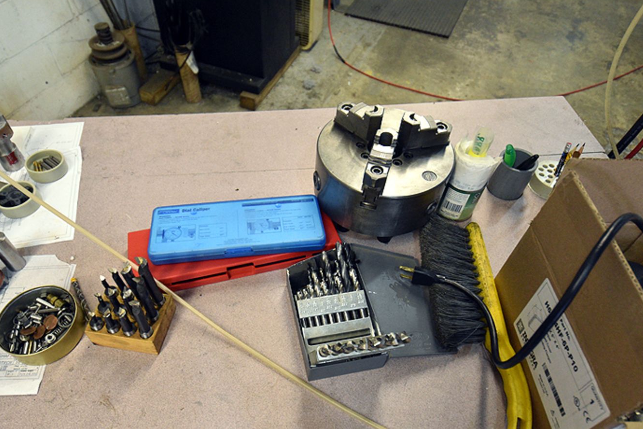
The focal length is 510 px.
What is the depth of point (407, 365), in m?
0.60
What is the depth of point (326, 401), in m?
0.57
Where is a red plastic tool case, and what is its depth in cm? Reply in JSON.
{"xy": [221, 265], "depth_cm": 63.8}
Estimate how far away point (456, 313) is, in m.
0.58
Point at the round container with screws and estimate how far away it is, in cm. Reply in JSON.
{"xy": [40, 325], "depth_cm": 60.8}
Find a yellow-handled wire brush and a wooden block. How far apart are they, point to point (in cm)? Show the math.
Yellow-handled wire brush: at (471, 309), depth ≈ 58.0 cm
Wooden block: at (136, 338), depth ≈ 58.5 cm
Difference across the image ≈ 38.7 cm
Depth difference = 58.5 - 58.0 = 0.5 cm
Total distance = √(difference across the image² + depth difference²) = √(38.7² + 0.5²) = 38.7 cm
